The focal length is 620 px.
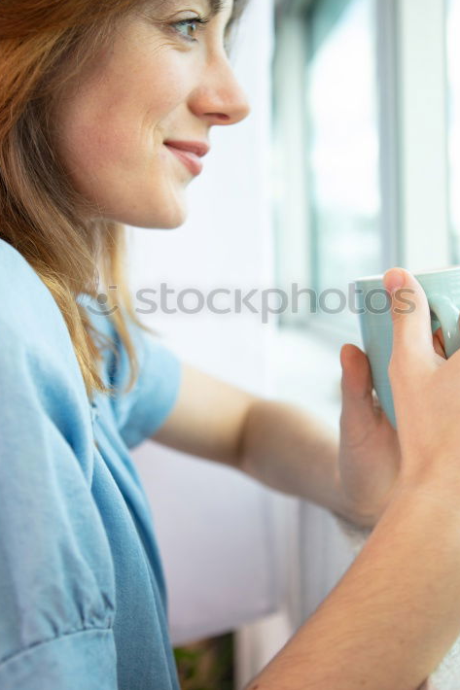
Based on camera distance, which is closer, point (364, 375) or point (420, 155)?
point (364, 375)

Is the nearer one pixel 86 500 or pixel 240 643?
pixel 86 500

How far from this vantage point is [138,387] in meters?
0.86

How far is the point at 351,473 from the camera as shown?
2.21 ft

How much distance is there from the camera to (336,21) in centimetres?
181

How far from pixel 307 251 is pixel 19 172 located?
6.53 feet

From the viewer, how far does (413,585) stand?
16.0 inches

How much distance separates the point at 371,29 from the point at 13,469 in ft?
3.84

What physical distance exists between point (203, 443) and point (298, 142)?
6.07 feet

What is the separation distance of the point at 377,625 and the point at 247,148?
2.87ft

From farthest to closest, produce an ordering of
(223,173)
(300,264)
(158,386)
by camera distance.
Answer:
1. (300,264)
2. (223,173)
3. (158,386)

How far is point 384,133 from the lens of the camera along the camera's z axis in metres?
1.17

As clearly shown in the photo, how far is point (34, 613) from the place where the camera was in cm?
38

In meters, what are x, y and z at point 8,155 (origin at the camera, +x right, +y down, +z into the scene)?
(-0.21, -0.18, 0.58)

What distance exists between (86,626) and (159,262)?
805mm

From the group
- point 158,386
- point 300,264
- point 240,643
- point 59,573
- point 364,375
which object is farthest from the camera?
point 300,264

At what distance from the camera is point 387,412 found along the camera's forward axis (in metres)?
0.56

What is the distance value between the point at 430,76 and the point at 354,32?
2.02ft

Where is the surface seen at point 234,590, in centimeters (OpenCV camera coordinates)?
(1, 48, 124)

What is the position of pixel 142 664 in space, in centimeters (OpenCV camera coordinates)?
(-8, 29, 60)

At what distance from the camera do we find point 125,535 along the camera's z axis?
1.87 feet

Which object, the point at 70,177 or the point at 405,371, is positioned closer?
the point at 405,371

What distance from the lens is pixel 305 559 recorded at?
1.04m
